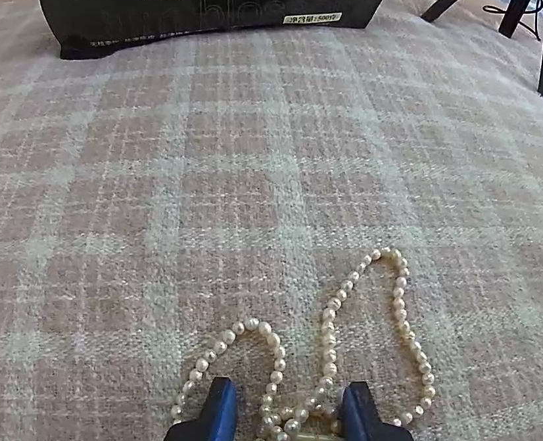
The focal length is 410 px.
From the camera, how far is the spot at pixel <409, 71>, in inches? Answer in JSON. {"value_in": 9.8}
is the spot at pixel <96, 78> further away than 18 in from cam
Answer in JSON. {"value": false}
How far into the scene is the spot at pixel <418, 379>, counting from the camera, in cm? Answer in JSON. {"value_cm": 12.1}
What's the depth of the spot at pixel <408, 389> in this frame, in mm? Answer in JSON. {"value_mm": 118}
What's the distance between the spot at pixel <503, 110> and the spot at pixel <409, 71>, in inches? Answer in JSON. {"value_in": 2.8}
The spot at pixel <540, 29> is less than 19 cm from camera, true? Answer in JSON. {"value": false}
